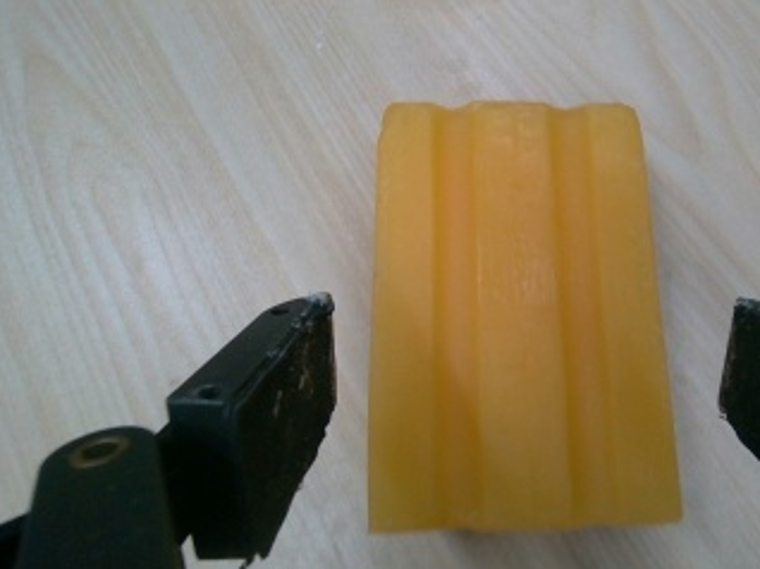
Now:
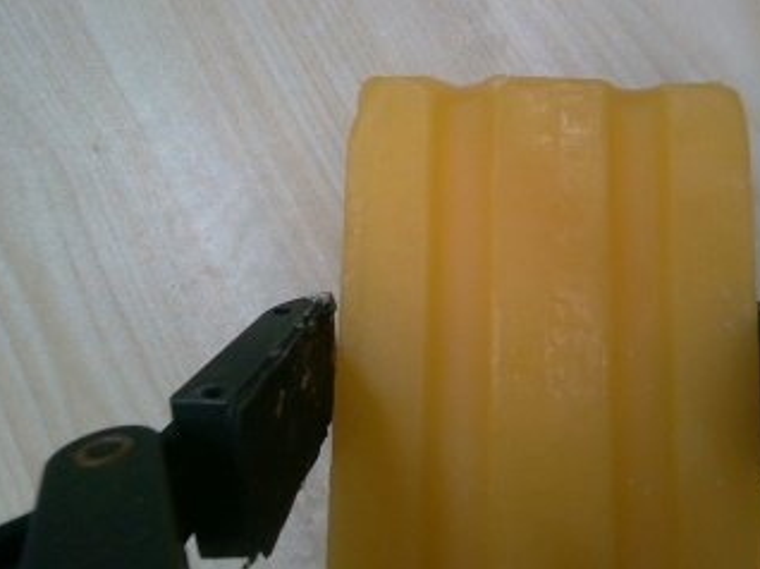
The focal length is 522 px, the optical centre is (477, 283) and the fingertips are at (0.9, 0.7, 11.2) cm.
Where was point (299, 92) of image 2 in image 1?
[332, 123]
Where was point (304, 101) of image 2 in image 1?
[336, 130]
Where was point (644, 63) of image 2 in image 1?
[577, 97]
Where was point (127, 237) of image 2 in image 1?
[213, 245]
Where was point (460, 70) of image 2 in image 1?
[448, 106]
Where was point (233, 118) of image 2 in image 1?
[284, 143]
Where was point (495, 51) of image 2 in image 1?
[473, 93]
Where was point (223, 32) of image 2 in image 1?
[276, 83]
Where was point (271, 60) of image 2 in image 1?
[311, 102]
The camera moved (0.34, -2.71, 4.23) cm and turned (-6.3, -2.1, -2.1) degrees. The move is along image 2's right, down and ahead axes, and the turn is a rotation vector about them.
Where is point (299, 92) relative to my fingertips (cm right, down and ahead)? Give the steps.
Match in image 1: (332, 123)
Lens distortion: small
Without the rotation = (332, 123) rotated by (6.3, 2.1, 2.1) degrees = (354, 55)
Parallax in x = 354 - 299 = 55 px
Pixels from centre = 354 - 477 = -123 px
Depth = (focal length * move right - pixels from centre * move ahead) / parallax = (522 * 0.34 - (-123) * 4.23) / 55 = (177.48 - (-520.29)) / 55 = 697.77 / 55 = 12.7 cm
Right of the camera = (x - centre x) * depth / focal length = (299 - 477) * 12.7 / 522 = -4.3 cm
Down from the camera = (y - centre y) * depth / focal length = (92 - 283) * 12.7 / 522 = -4.6 cm
Offset = (right, down, depth) - fingertips = (-4.3, -4.6, 12.7) - (0.9, 0.7, 11.2) = (-5.2, -5.3, 1.5) cm
Between the fingers? no
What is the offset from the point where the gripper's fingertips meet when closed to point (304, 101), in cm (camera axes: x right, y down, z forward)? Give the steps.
Match in image 1: (336, 130)
Lens distortion: small
Without the rotation = (336, 130) rotated by (6.3, 2.1, 2.1) degrees = (358, 62)
Parallax in x = 358 - 304 = 54 px
Pixels from centre = 358 - 477 = -119 px
Depth = (focal length * move right - pixels from centre * move ahead) / parallax = (522 * 0.34 - (-119) * 4.23) / 54 = (177.48 - (-503.37)) / 54 = 680.85 / 54 = 12.6 cm
Right of the camera = (x - centre x) * depth / focal length = (304 - 477) * 12.6 / 522 = -4.2 cm
Down from the camera = (y - centre y) * depth / focal length = (101 - 283) * 12.6 / 522 = -4.4 cm
Offset = (right, down, depth) - fingertips = (-4.2, -4.4, 12.6) - (0.9, 0.7, 11.2) = (-5.1, -5.1, 1.4) cm
Between the fingers? no
